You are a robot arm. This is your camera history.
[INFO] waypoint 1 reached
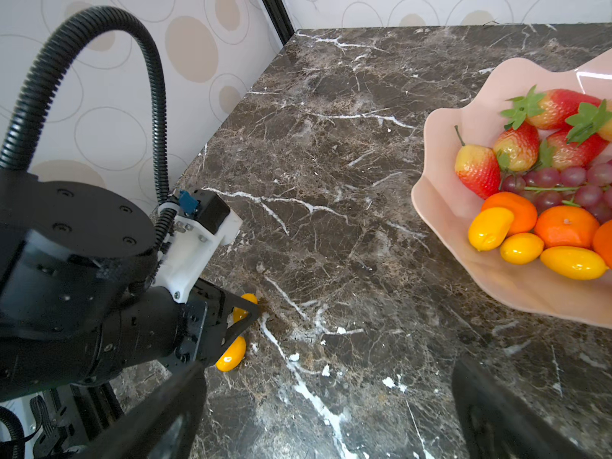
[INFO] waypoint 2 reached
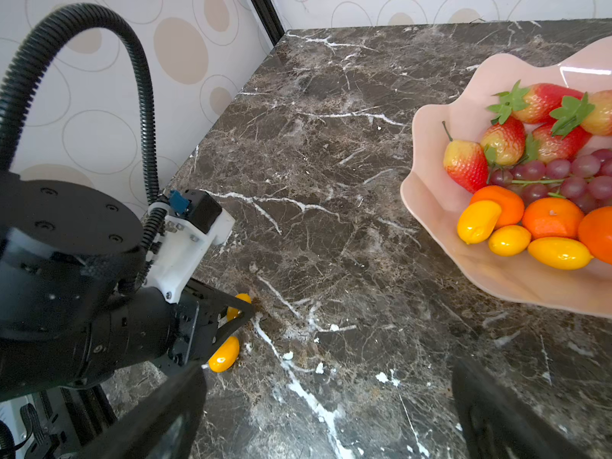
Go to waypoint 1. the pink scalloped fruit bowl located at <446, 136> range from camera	26 centimetres
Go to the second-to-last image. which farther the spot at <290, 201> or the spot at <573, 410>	The spot at <290, 201>
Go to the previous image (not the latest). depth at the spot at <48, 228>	13 centimetres
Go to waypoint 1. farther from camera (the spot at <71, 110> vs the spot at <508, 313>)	The spot at <71, 110>
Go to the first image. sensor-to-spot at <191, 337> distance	22 centimetres
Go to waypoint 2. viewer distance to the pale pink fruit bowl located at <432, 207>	24 centimetres
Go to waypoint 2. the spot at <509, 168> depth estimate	24 centimetres
